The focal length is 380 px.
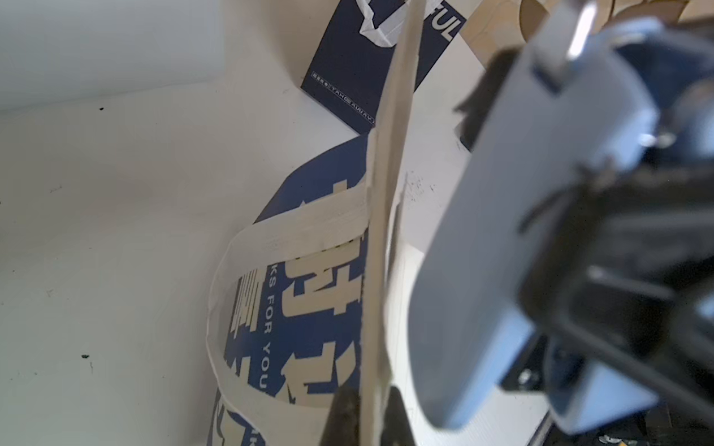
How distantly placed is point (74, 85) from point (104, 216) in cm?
12.3

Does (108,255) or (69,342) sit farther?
(108,255)

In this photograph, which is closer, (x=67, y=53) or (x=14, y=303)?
(x=14, y=303)

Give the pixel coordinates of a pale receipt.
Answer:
(390,182)

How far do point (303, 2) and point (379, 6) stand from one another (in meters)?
0.205

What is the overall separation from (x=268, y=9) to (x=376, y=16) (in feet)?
0.645

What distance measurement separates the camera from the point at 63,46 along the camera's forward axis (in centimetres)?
32.8

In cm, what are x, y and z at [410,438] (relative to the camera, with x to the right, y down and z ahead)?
(1.1, 4.1, 8.0)

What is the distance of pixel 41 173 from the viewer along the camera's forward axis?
341 millimetres

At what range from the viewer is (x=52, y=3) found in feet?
0.993

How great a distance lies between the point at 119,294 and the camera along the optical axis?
13.21 inches

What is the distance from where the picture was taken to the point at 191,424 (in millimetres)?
328

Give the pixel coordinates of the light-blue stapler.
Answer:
[503,236]

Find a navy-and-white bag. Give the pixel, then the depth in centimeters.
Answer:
(291, 342), 19.0 centimeters

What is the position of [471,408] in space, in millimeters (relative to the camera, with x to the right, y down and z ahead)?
(19, 28, 63)

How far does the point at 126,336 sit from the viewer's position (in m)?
0.329

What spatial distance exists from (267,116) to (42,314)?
0.884ft

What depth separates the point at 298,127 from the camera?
458 millimetres

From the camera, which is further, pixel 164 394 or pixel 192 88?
pixel 192 88

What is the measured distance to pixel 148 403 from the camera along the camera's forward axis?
0.321 meters
